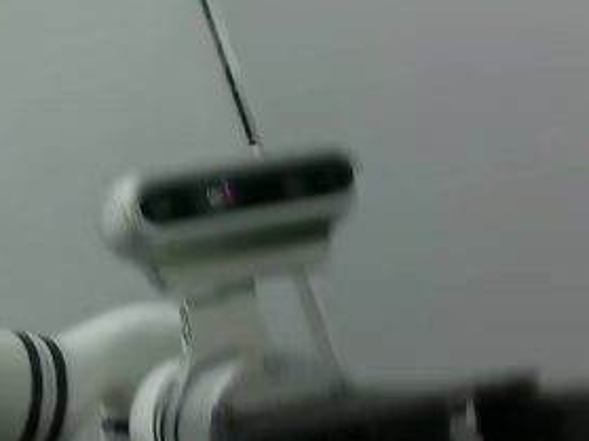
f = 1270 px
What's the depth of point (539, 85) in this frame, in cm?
I'd estimate 66.4 centimetres.
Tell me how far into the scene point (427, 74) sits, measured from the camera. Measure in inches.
Around 25.9 inches.
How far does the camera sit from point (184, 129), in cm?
Close to 64.7 centimetres.
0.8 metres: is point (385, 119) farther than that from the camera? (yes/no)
No
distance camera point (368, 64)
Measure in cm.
The depth is 65.5 centimetres.
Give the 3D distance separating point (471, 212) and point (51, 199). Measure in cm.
Close to 21.2 centimetres.
